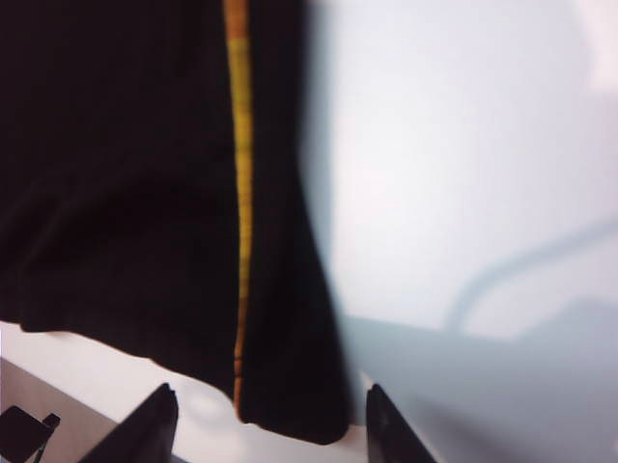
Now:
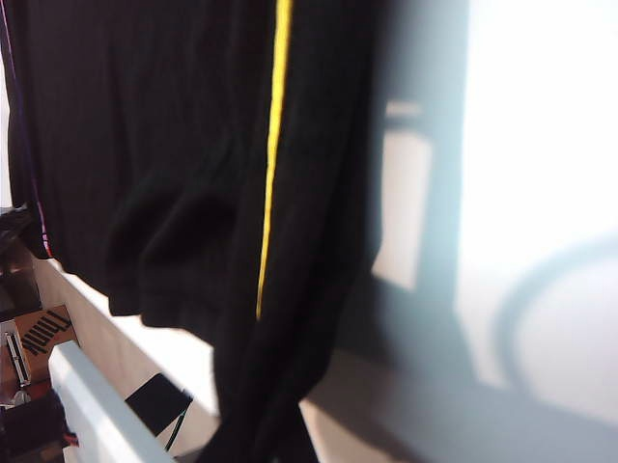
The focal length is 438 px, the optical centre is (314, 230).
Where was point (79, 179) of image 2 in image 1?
out of view
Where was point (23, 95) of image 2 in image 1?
out of view
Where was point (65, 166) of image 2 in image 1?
out of view
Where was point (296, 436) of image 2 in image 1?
on the gripper
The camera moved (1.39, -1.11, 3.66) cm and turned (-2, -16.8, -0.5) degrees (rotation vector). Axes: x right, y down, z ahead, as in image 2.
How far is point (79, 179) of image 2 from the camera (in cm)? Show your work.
In image 1: out of view, so can't triangulate
Estimated depth ≈ 28.3 cm
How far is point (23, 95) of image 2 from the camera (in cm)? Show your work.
In image 1: out of view, so can't triangulate
Estimated depth ≈ 33.7 cm
